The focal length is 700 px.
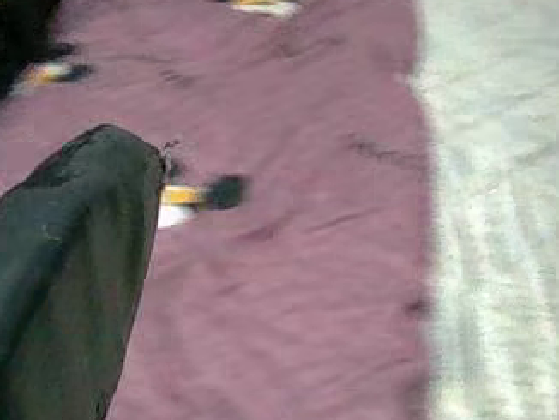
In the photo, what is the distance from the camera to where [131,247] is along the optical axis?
0.296ft

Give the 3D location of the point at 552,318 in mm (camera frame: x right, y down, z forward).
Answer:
(228, 90, 580)

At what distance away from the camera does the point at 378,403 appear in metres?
0.49

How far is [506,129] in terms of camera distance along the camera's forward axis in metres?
0.80

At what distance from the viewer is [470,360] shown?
550 millimetres

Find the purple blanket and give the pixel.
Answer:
[285, 175]

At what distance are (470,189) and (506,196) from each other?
37 mm

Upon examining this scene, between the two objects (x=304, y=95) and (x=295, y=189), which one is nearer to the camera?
(x=295, y=189)

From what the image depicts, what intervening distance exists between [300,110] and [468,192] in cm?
20.8

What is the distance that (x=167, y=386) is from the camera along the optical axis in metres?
0.52

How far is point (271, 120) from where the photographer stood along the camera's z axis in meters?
0.77

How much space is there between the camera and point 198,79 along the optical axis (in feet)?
2.79

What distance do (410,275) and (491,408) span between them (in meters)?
0.12

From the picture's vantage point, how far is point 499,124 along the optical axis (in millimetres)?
807

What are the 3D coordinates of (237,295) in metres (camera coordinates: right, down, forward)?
(-0.033, 0.068, 0.578)

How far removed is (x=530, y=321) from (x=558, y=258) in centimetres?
8.7

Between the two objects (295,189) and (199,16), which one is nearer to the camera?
(295,189)
